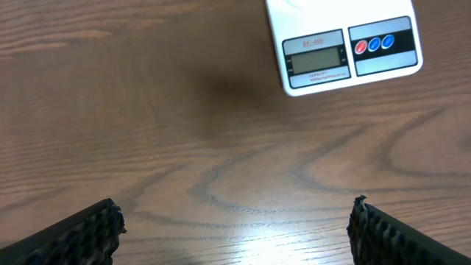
If the robot grabbed at the view's centre and missed the scale at (347,41), on which side of the scale at (347,41) did that attempt land, right or left?
Answer: Left.
If the gripper moved a little to the left in this view, would it get closer to the display at (322,59)?
Answer: No.
If the camera rolled a half turn around its lens axis, which side of the image would the scale at (347,41) be on, left or right?
Answer: Left.
